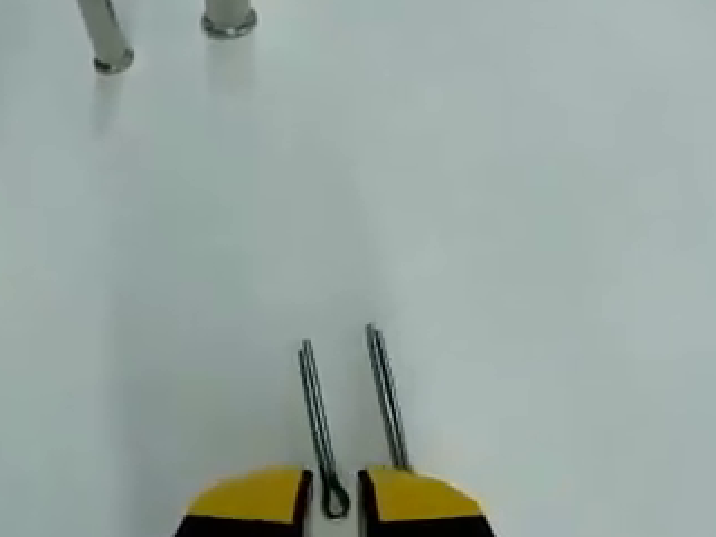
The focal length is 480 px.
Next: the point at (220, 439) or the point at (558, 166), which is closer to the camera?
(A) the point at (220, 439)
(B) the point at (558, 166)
A
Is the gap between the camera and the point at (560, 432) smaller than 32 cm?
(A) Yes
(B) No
A
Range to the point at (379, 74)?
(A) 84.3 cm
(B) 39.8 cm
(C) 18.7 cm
C
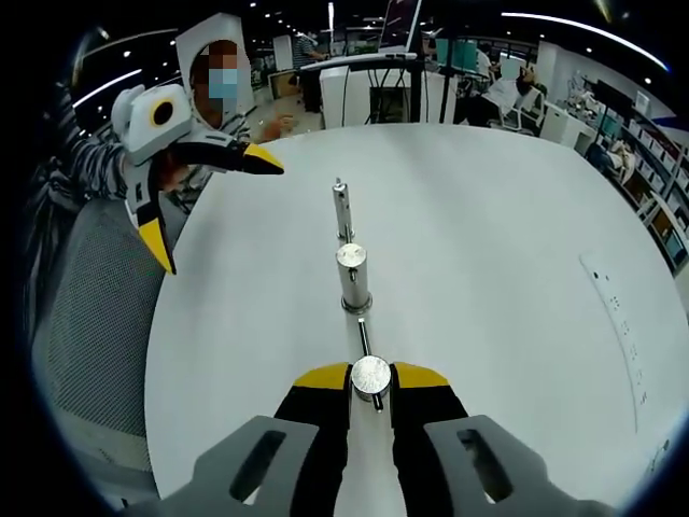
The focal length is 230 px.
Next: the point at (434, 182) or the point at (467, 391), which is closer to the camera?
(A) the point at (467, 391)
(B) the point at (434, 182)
A
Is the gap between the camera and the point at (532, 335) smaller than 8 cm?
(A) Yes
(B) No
B
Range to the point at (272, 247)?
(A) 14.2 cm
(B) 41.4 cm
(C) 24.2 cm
C
